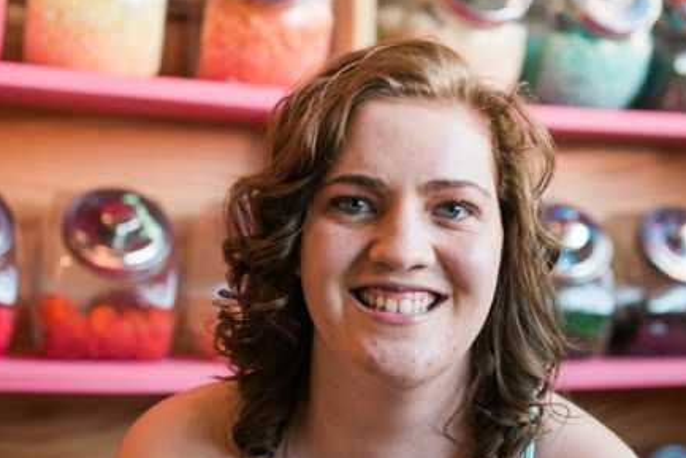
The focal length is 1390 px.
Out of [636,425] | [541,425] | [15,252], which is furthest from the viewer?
[636,425]

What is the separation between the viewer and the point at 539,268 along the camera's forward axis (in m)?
1.24

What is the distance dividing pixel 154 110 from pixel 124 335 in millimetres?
372

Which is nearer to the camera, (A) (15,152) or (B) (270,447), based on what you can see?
(B) (270,447)

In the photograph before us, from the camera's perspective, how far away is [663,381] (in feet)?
6.78

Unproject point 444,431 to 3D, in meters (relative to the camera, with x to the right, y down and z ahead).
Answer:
(0.09, 0.18, 1.24)

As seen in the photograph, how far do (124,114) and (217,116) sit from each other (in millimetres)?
178

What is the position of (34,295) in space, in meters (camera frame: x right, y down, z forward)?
(-0.42, 0.09, 1.93)

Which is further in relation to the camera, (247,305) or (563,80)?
(563,80)

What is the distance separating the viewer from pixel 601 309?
6.80 ft

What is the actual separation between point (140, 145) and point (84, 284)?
391 mm

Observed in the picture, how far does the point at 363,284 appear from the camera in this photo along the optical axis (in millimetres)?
1117

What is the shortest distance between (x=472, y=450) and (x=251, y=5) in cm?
87

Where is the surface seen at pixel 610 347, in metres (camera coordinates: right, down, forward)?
(0.42, 0.19, 2.16)

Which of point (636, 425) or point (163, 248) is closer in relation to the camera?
point (163, 248)

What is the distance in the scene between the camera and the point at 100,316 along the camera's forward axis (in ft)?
6.17

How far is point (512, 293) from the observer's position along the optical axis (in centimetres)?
123

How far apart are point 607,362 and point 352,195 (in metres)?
1.05

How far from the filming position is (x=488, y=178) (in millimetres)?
1165

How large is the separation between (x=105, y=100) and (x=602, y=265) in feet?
2.52

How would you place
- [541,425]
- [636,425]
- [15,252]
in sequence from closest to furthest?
[541,425]
[15,252]
[636,425]

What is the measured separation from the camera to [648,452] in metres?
2.35

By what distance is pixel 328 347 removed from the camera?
3.93 feet
